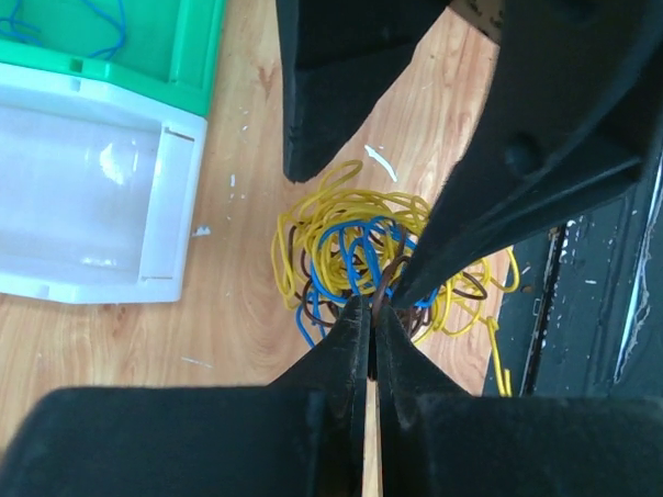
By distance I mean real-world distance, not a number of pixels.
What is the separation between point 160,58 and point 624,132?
0.32 metres

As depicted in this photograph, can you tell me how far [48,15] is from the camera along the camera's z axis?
34.0cm

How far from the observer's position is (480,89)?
0.34 m

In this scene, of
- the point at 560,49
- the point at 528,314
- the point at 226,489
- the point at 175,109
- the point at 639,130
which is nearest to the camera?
the point at 226,489

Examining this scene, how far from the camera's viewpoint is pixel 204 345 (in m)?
0.35

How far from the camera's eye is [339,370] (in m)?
0.09

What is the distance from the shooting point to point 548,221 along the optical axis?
0.13m

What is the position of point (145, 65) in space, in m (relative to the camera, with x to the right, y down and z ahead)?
(-0.128, -0.127, 0.340)

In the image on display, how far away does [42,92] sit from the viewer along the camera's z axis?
0.892 ft

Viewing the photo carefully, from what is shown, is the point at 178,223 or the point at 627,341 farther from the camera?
the point at 627,341

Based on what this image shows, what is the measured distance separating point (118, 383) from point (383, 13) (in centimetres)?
31.5

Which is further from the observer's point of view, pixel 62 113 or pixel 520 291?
pixel 520 291

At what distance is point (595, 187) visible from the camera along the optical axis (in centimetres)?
12.2

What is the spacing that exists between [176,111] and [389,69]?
18.3 cm

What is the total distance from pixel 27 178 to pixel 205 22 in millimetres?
164

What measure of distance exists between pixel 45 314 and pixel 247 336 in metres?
0.14

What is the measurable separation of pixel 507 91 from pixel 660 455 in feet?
0.20

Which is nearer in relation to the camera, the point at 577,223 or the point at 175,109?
the point at 175,109

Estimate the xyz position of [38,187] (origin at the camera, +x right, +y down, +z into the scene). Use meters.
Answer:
(-0.200, -0.042, 0.343)

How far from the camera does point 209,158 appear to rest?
1.131 feet

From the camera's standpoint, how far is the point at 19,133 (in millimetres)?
342

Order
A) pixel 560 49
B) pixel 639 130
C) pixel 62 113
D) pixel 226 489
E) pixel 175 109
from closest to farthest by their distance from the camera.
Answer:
pixel 226 489, pixel 560 49, pixel 639 130, pixel 175 109, pixel 62 113

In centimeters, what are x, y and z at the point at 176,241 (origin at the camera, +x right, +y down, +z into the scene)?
(-9.8, -0.4, 31.2)
